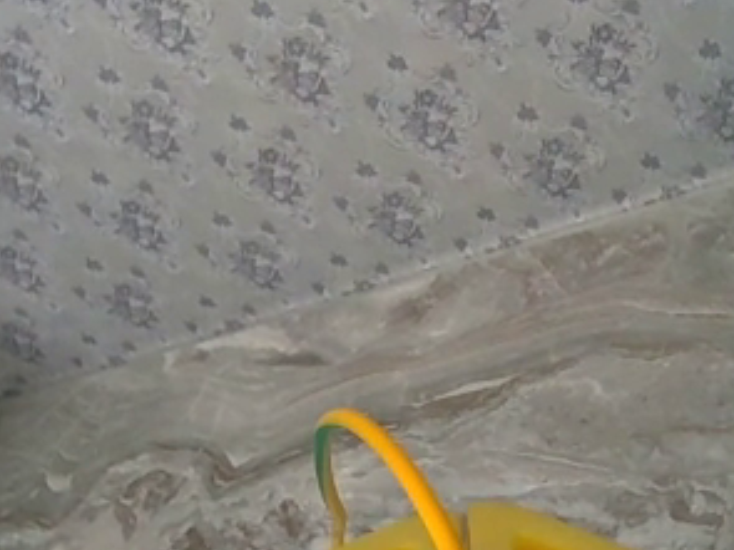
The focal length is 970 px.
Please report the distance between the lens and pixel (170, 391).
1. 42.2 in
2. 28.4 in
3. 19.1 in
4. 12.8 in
2.
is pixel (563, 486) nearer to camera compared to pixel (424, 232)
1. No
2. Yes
2.
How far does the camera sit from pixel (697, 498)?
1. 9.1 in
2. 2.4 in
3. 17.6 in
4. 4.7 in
3.
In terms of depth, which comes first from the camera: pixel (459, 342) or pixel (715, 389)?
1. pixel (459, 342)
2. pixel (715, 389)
2.
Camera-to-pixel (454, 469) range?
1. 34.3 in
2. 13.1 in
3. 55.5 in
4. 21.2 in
4.
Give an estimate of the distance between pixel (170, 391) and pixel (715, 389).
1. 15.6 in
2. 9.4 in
1.
